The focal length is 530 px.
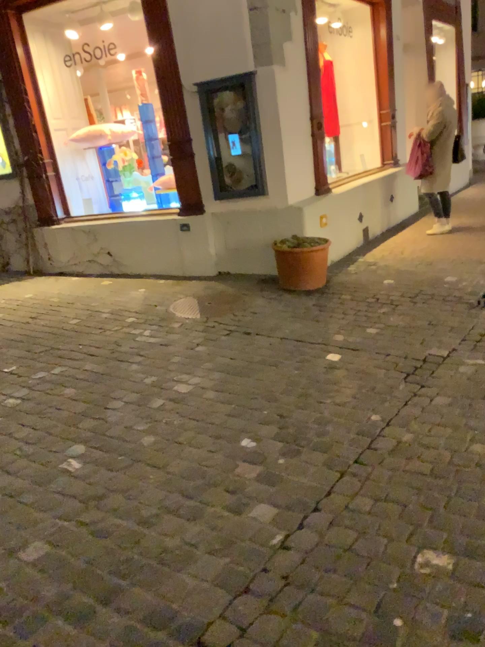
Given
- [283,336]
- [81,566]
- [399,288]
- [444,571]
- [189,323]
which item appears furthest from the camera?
[399,288]

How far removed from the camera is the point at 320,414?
2.66 metres

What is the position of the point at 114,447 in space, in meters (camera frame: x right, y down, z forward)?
(-0.61, 0.63, 2.53)

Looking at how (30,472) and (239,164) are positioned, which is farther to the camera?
(239,164)

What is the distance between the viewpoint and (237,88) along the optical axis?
4.77 meters

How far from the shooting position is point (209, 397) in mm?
2928

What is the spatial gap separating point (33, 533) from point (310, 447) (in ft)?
3.92

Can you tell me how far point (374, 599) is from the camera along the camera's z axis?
1559mm

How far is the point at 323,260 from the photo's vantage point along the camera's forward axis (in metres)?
4.69

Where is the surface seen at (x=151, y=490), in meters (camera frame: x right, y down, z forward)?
(-0.37, 0.72, 2.18)

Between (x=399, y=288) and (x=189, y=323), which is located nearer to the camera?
(x=189, y=323)

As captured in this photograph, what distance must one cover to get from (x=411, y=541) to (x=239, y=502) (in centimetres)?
65

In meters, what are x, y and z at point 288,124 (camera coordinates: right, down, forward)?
(0.43, -1.78, 4.86)

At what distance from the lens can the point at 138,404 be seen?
9.61 ft

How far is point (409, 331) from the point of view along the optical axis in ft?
11.7

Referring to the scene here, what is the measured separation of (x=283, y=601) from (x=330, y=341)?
209 centimetres

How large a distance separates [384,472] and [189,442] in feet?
2.98

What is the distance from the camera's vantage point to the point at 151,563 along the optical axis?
70.9 inches

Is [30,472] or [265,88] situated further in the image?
[265,88]

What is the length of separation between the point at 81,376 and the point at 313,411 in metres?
1.55

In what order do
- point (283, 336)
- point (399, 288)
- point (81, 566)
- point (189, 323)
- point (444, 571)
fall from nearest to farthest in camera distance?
1. point (444, 571)
2. point (81, 566)
3. point (283, 336)
4. point (189, 323)
5. point (399, 288)

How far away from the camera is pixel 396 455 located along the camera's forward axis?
2260mm

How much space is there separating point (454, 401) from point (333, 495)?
3.10 feet
